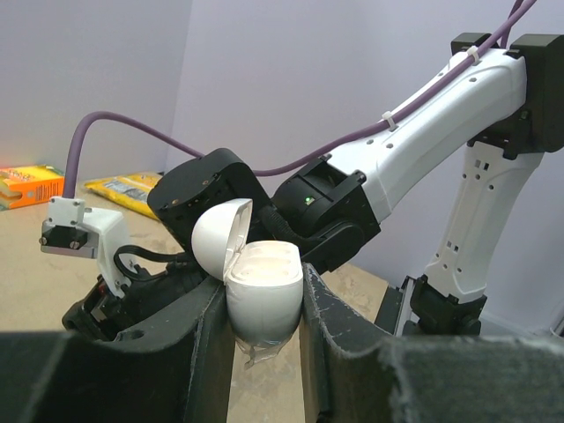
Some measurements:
[INFO] farthest of the surface at [445, 30] and the surface at [135, 191]: The surface at [135, 191].
[INFO] viewer distance to the surface at [545, 80]: 28.3 centimetres.
[INFO] depth reading for the charging case at pixel [264, 304]: 9.8 centimetres.
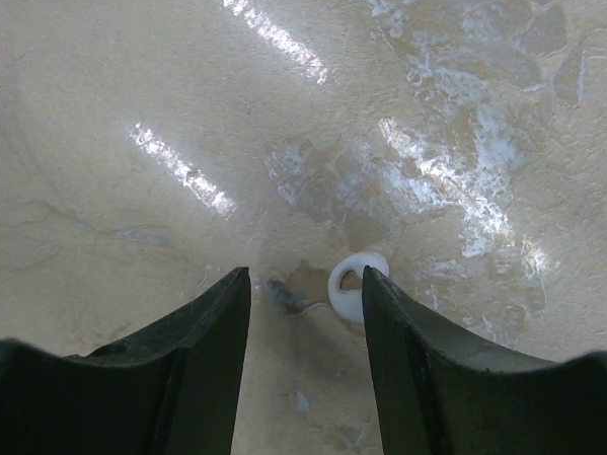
[INFO] farthest of the surface at [137, 359] and the surface at [365, 188]: The surface at [365, 188].
[INFO] viewer distance to the surface at [524, 148]: 14.7 centimetres.
[INFO] depth reading for the surface at [297, 419]: 17.4 centimetres.
